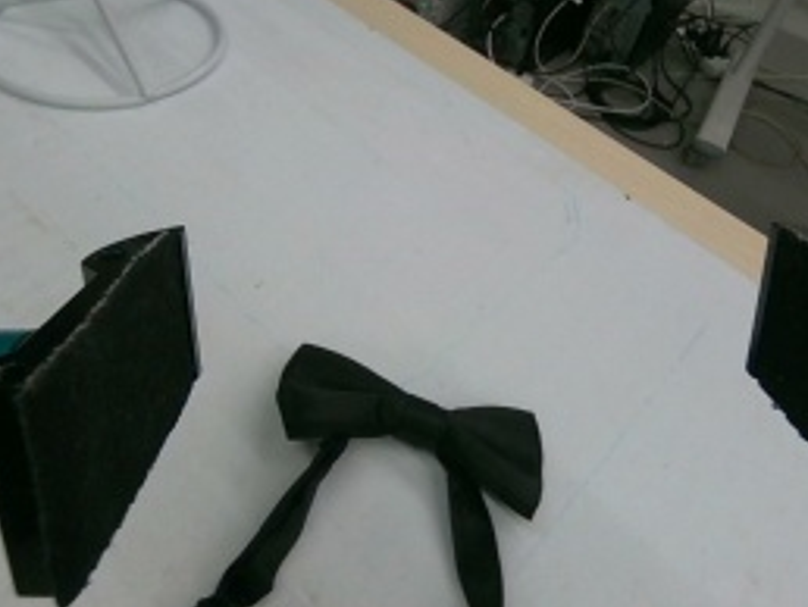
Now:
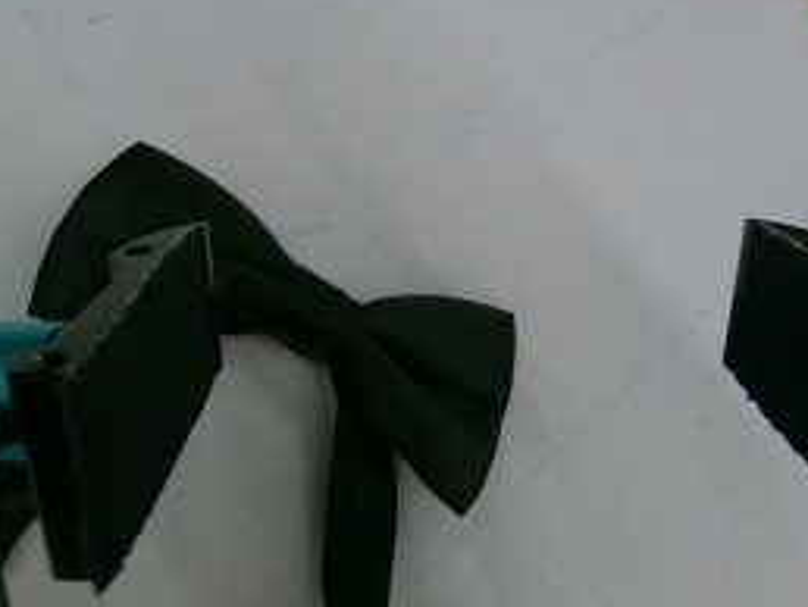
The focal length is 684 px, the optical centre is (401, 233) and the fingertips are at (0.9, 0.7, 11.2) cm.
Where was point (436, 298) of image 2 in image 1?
[488, 408]
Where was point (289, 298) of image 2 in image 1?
[410, 410]
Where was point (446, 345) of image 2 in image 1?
[499, 431]
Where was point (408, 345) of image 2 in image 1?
[479, 431]
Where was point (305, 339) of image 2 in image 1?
[422, 434]
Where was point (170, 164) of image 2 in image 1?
[330, 348]
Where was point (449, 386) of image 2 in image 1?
[506, 453]
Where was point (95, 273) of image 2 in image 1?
[300, 408]
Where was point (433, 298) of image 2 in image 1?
[487, 408]
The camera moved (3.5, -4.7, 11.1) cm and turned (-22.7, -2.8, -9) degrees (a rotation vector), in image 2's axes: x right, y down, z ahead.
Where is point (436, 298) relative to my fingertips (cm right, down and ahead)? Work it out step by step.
In image 1: (488, 408)
Lens distortion: small
Without the rotation = (488, 408) rotated by (22.7, 2.8, 9) degrees = (513, 148)
Shift in y = 148 - 298 = -150 px
Pixels from centre = 148 - 233 = -85 px
Depth = (focal length * move down - pixels from centre * move ahead) / shift = (684 * (-4.7) - (-85) * 11.1) / (-150) = (-3214.8 - (-943.5)) / (-150) = -2271.3 / (-150) = 15.1 cm
Right of the camera = (x - centre x) * depth / focal length = (436 - 401) * 15.1 / 684 = 0.8 cm
Down from the camera = (y - centre y) * depth / focal length = (298 - 233) * 15.1 / 684 = 1.4 cm
From the fingertips = (right, down, depth) - fingertips = (0.8, 1.4, 15.1) - (0.9, 0.7, 11.2) = (-0.1, 0.7, 3.9) cm
Between the fingers? no
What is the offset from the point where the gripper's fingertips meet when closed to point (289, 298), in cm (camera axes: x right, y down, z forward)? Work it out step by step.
In image 1: (410, 410)
Lens distortion: small
Without the rotation = (410, 410) rotated by (22.7, 2.8, 9) degrees = (437, 138)
Shift in y = 138 - 298 = -160 px
Pixels from centre = 138 - 233 = -95 px
Depth = (focal length * move down - pixels from centre * move ahead) / shift = (684 * (-4.7) - (-95) * 11.1) / (-160) = (-3214.8 - (-1054.5)) / (-160) = -2160.3 / (-160) = 13.5 cm
Right of the camera = (x - centre x) * depth / focal length = (289 - 401) * 13.5 / 684 = -2.2 cm
Down from the camera = (y - centre y) * depth / focal length = (298 - 233) * 13.5 / 684 = 1.3 cm
From the fingertips = (right, down, depth) - fingertips = (-2.2, 1.3, 13.5) - (0.9, 0.7, 11.2) = (-3.1, 0.6, 2.3) cm
Between the fingers? no
